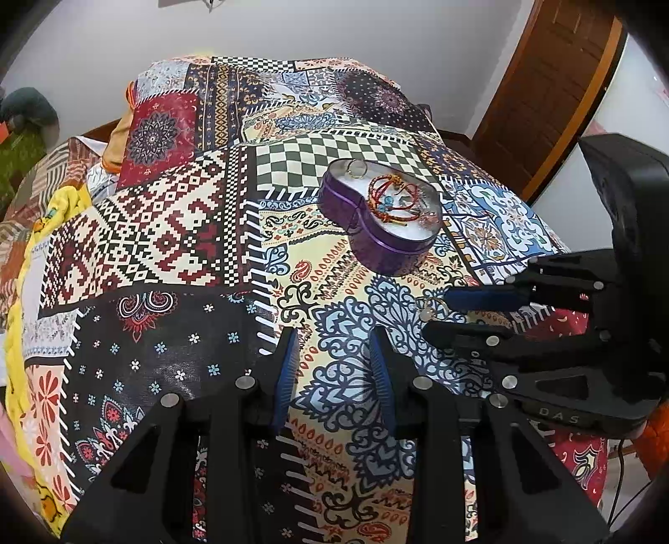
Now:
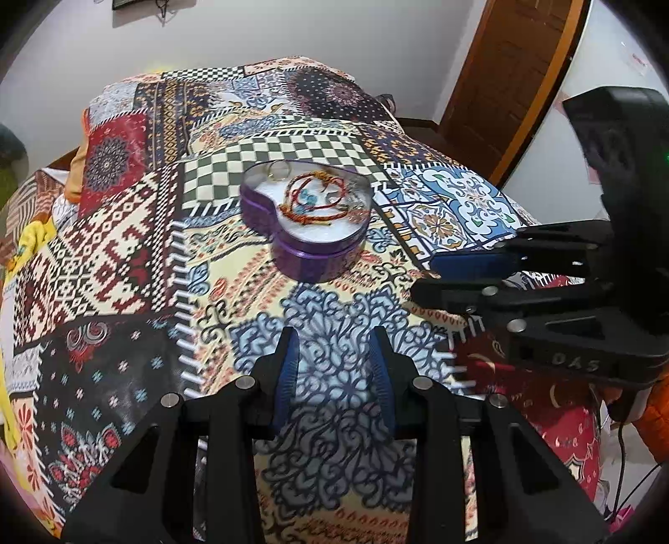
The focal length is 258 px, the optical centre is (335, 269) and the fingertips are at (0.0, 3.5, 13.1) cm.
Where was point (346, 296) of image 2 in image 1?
[417, 291]
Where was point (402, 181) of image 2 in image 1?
[455, 194]
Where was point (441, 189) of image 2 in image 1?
[487, 205]
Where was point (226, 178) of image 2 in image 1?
[300, 167]
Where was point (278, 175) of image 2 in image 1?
[355, 173]
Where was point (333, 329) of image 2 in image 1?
[408, 318]
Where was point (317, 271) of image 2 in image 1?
[394, 266]
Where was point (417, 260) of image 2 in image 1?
[470, 267]
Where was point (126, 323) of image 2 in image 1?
[195, 295]
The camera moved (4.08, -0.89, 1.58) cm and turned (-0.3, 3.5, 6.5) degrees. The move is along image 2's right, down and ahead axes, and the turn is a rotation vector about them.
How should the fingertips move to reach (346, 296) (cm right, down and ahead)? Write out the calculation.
In image 1: (417, 291)
Lens distortion: small
Without the rotation = (417, 291) rotated by (0.3, -3.5, -6.5) degrees = (402, 281)
Parallax in x = 402 - 346 = 56 px
Pixels from centre = 402 - 335 = 67 px
Depth = (focal length * move right - pixels from centre * move ahead) / parallax = (258 * 4.08 - 67 * 1.58) / 56 = (1052.64 - 105.86) / 56 = 946.78 / 56 = 16.9 cm
Right of the camera = (x - centre x) * depth / focal length = (346 - 335) * 16.9 / 258 = 0.7 cm
Down from the camera = (y - centre y) * depth / focal length = (296 - 269) * 16.9 / 258 = 1.8 cm
Offset = (right, down, depth) - fingertips = (0.7, 1.8, 16.9) - (0.0, 3.5, 13.1) = (0.7, -1.7, 3.8) cm
Between the fingers? no
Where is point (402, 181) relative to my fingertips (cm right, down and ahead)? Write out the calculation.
In image 1: (455, 194)
Lens distortion: too large to triangulate
Depth by eye ~ 26.3 cm
Right of the camera ~ 7.3 cm
Down from the camera ~ -9.6 cm
Offset = (right, down, depth) - fingertips = (7.3, -9.6, 26.3) - (0.0, 3.5, 13.1) = (7.3, -13.1, 13.2) cm
Between the fingers? no
